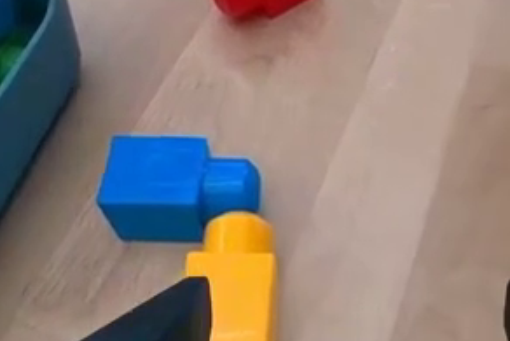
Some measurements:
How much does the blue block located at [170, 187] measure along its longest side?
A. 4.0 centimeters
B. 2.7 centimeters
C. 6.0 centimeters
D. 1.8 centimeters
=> C.
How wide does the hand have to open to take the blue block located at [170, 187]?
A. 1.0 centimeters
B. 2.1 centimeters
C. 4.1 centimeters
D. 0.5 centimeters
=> C.
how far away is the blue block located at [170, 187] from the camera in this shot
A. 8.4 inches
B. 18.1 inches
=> A.
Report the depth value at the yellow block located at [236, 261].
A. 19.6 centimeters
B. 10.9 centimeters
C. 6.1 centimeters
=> A.
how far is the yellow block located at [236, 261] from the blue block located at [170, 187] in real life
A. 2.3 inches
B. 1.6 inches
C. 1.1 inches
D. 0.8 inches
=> B.
